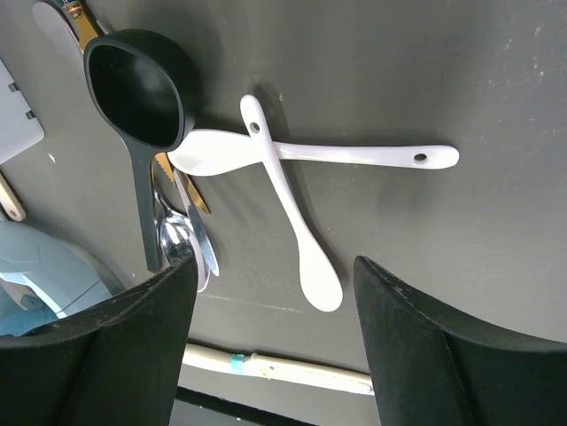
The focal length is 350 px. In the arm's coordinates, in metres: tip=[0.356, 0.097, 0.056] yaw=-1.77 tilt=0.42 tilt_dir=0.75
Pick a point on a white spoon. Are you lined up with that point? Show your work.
White spoon: pixel (320, 280)
Spot straight below the gripper: (298, 217)
Error right in the picture ≈ 0.014 m
Error up in the picture ≈ -0.041 m
Picture right, in the arm's axes = (cos(yaw), sin(yaw)) = (cos(-1.77), sin(-1.77)) = (-0.198, -0.980)
Picture up, in the arm's axes = (-sin(yaw), cos(yaw)) = (0.980, -0.198)
Move = error right × picture right + error up × picture up = 0.014 × (-0.198, -0.980) + (-0.041) × (0.980, -0.198) = (-0.043, -0.006) m
Goal = tip + move = (0.356, 0.097) + (-0.043, -0.006) = (0.313, 0.091) m
Distance to move = √((-0.043)² + (-0.006)²) = 0.043 m
Lined up (within 0.02 m)? 0.043 ≥ 0.02, so no
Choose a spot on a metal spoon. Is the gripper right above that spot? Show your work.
Metal spoon: pixel (178, 240)
Spot straight below the gripper: (298, 217)
Error right in the picture ≈ -0.075 m
Error up in the picture ≈ -0.034 m
Picture right, in the arm's axes = (cos(yaw), sin(yaw)) = (cos(-1.77), sin(-1.77)) = (-0.198, -0.980)
Picture up, in the arm's axes = (-sin(yaw), cos(yaw)) = (0.980, -0.198)
Move = error right × picture right + error up × picture up = -0.075 × (-0.198, -0.980) + (-0.034) × (0.980, -0.198) = (-0.018, 0.080) m
Goal = tip + move = (0.356, 0.097) + (-0.018, 0.080) = (0.338, 0.177) m
Distance to move = √((-0.018)² + 0.080²) = 0.082 m
Lined up (within 0.02 m)? 0.082 ≥ 0.02, so no
